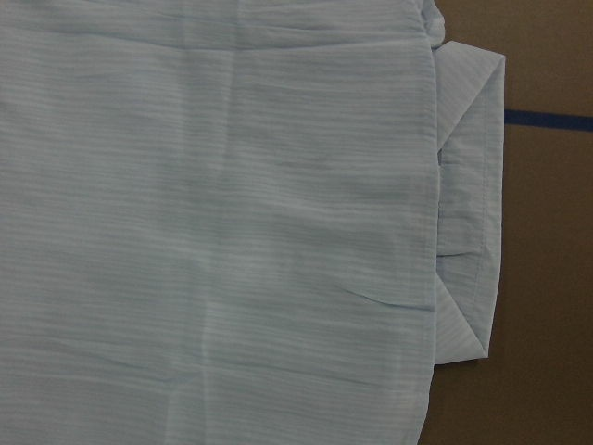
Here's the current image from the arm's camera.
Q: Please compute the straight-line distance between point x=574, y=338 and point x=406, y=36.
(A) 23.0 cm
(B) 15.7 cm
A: A
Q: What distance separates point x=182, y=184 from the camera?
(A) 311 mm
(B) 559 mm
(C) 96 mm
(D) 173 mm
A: A
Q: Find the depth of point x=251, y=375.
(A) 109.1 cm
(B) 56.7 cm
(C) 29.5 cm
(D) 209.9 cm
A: C
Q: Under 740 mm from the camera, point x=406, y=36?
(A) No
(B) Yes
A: B
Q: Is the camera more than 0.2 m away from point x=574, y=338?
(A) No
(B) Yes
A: B
